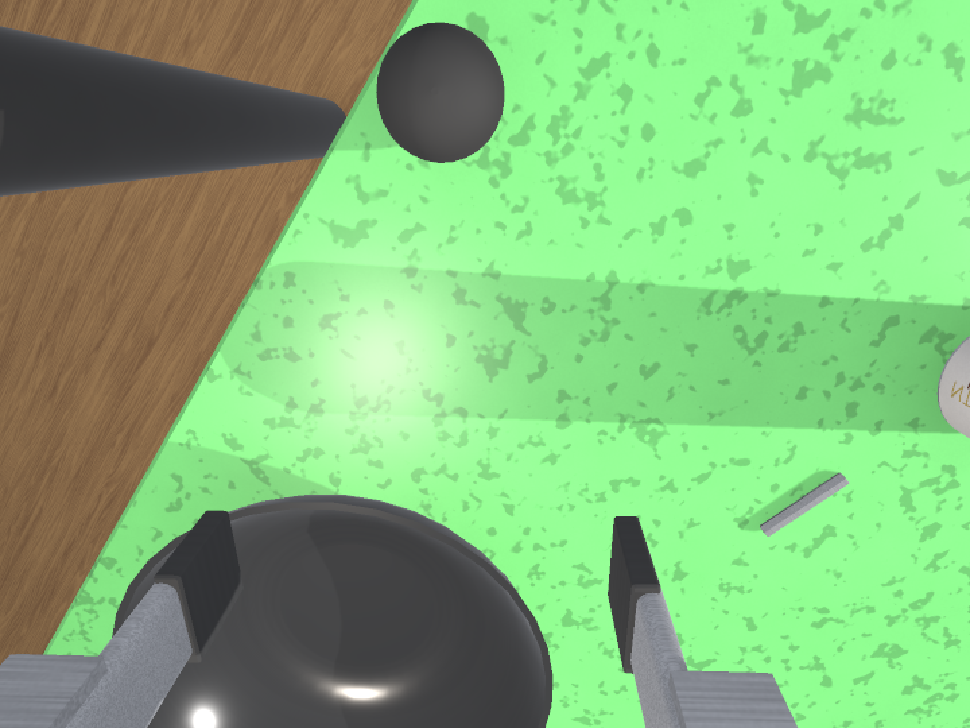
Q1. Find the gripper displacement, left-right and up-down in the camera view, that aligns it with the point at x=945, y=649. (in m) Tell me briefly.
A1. The move is 0.231 m right and 0.143 m down.

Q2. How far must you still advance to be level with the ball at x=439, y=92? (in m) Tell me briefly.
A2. Roughly 0.074 m.

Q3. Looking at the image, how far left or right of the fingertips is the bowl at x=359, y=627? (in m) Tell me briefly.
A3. 0.050 m left to line up with the bowl at x=359, y=627.

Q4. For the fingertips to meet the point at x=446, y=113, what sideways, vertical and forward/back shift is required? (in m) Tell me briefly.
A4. Looks like 0.000 m right, 0.094 m up and 0.075 m forward.

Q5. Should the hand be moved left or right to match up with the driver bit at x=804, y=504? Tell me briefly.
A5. Easy: right.

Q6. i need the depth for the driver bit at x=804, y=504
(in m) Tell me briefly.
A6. Around 0.255 m.

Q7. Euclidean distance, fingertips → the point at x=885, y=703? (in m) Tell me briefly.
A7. 0.300 m from the fingertips.

